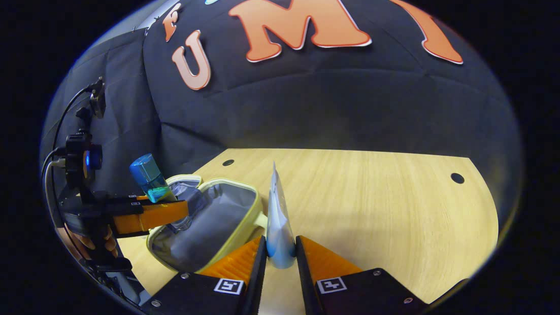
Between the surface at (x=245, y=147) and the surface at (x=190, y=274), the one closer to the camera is the surface at (x=190, y=274).
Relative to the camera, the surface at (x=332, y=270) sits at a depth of 0.077 metres.
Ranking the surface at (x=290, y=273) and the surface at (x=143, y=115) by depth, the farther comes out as the surface at (x=143, y=115).
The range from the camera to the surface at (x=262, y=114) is 0.586 metres.
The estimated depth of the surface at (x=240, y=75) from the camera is 0.489 metres.
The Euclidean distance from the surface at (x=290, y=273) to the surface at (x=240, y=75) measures 0.617 metres.
